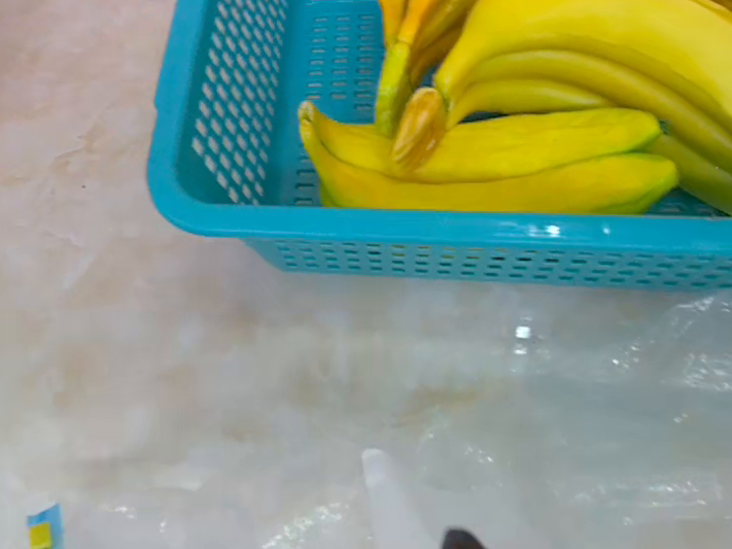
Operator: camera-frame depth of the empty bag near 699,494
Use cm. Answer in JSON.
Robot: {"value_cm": 33.9}
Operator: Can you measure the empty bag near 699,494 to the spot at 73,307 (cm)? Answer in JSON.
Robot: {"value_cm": 30.5}
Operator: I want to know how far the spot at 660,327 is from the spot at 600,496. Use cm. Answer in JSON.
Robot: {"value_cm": 8.2}
